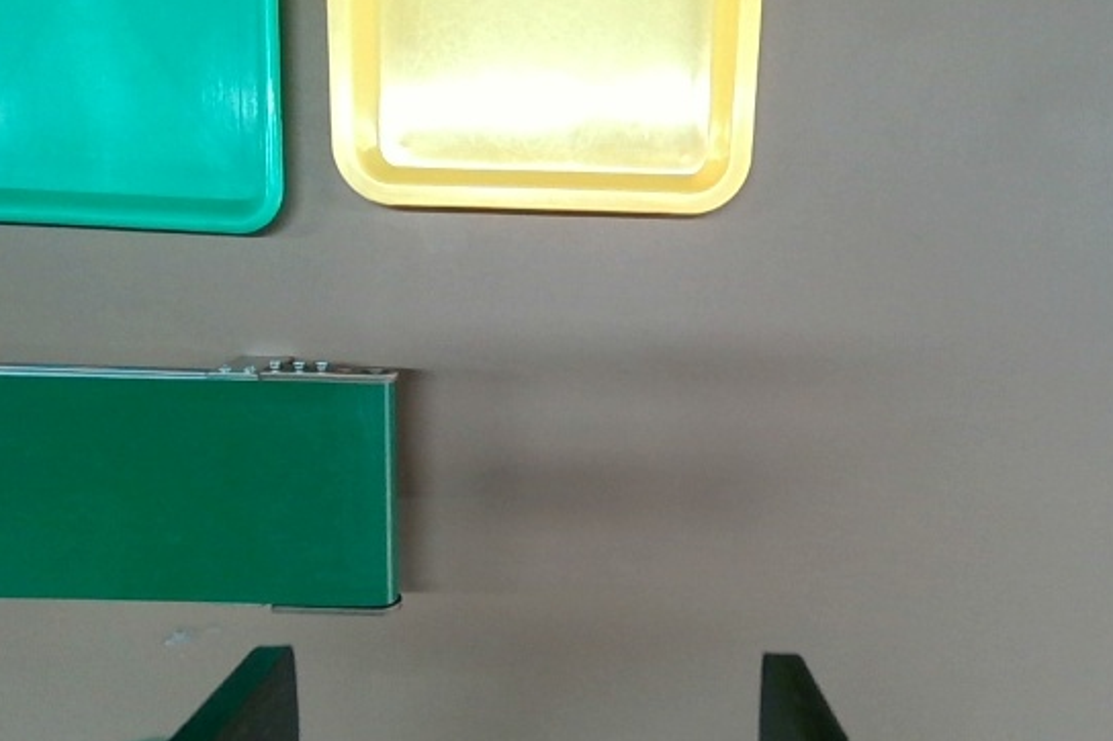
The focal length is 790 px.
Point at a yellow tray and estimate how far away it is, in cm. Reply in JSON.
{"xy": [545, 48], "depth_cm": 51.1}
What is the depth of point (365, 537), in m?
0.510
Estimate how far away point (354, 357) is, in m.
0.550
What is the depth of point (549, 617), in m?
0.594
